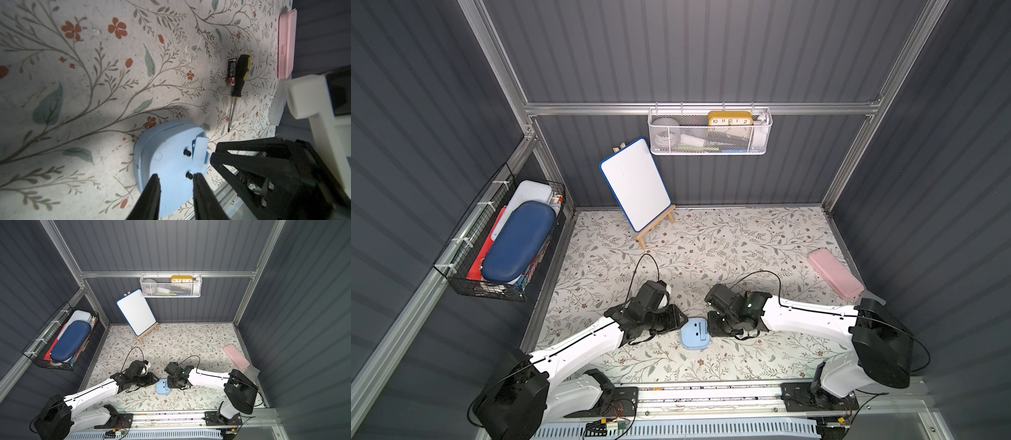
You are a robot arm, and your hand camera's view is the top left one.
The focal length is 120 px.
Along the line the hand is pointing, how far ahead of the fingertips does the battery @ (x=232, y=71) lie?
I'd say 17.6 centimetres.
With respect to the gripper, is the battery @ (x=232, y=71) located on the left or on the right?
Right.
